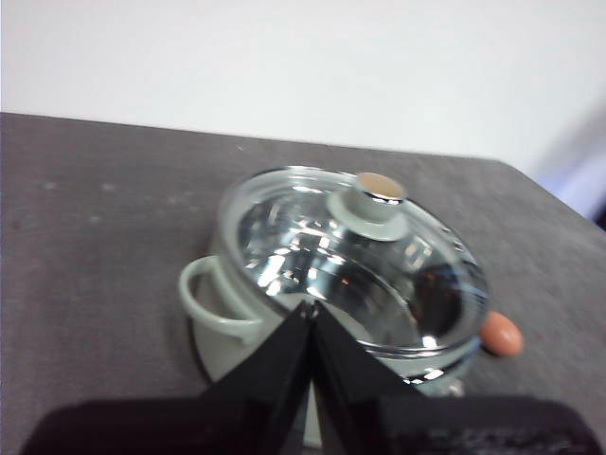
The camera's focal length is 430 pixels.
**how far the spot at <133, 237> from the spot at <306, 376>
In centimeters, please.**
Estimated: 43.4 cm.

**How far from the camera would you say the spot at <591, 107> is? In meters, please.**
Looks like 1.138 m.

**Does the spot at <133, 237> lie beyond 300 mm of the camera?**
yep

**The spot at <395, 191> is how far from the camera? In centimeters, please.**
33.6 cm.

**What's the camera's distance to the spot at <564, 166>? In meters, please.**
The depth is 1.263 m.

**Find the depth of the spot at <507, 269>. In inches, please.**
That's 26.7 in.

